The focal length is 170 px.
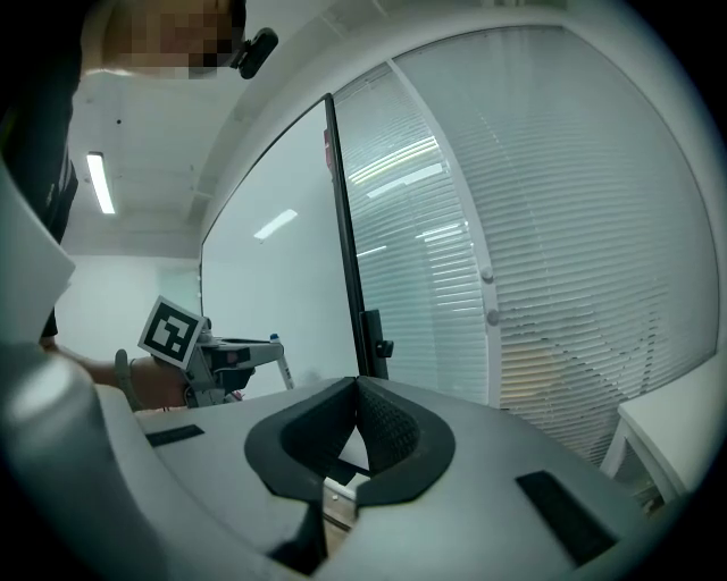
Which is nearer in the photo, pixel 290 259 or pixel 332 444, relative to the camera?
pixel 332 444

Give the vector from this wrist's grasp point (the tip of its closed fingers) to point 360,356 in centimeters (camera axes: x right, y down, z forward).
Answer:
(0.3, 4.7, 13.8)

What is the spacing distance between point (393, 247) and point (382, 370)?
1.308ft

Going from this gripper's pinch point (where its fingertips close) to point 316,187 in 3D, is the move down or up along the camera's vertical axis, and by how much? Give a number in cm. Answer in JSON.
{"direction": "up", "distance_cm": 25.7}

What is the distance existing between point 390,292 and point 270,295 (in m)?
0.35

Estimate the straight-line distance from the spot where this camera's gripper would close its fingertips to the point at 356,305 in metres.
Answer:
0.15

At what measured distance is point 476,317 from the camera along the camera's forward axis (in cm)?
40.6

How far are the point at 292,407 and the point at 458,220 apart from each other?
53.0cm

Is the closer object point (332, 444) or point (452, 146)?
point (332, 444)

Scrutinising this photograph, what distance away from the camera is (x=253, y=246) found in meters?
0.45

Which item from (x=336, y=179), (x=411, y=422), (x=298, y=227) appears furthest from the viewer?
(x=298, y=227)

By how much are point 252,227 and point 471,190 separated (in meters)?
0.66

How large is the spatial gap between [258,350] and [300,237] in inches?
8.81

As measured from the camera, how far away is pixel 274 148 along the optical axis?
43.4cm

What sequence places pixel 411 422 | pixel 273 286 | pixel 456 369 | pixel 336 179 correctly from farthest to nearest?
pixel 456 369 > pixel 273 286 > pixel 336 179 > pixel 411 422

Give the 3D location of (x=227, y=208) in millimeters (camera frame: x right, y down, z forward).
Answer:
(-643, -387, 645)

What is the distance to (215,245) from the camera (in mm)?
730

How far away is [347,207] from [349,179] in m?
0.47

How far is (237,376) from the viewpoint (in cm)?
21.1

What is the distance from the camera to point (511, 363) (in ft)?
1.14

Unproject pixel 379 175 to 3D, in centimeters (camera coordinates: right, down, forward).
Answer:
(6.0, -41.4, 55.2)

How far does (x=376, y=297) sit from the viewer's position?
0.56 m

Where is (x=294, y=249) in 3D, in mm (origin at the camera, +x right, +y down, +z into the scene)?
(-142, -84, 337)

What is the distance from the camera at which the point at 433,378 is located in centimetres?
46.6

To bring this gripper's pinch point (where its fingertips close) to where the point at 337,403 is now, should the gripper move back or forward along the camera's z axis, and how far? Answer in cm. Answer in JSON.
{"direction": "back", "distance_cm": 2.8}

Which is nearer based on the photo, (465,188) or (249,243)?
(465,188)

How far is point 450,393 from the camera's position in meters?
0.44
